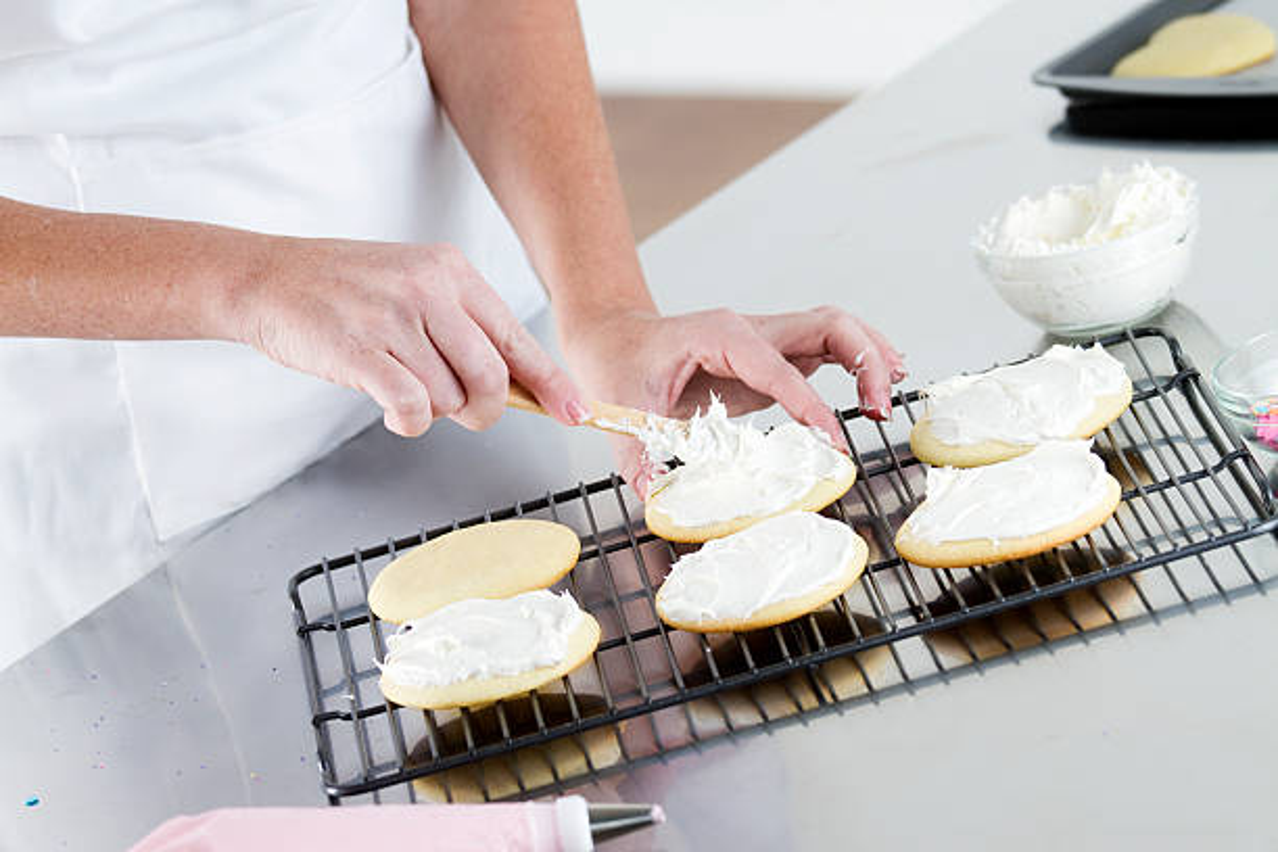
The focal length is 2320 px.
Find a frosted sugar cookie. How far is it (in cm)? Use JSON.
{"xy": [487, 650], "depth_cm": 94.4}
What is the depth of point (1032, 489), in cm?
95.4
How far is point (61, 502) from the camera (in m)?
1.167
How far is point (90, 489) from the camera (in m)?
1.175
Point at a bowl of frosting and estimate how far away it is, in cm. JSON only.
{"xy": [1093, 249], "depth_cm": 111.5}
